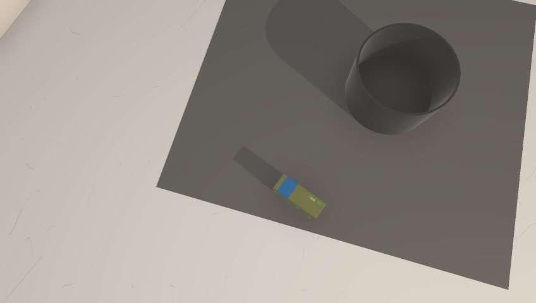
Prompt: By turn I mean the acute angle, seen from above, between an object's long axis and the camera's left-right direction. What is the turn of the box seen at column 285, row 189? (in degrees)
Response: 36

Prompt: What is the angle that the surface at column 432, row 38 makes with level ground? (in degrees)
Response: 90

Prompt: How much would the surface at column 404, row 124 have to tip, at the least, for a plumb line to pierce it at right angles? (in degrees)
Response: 89

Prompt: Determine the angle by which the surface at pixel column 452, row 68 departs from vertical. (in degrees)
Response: 0

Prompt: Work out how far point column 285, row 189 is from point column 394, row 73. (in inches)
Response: 8.2

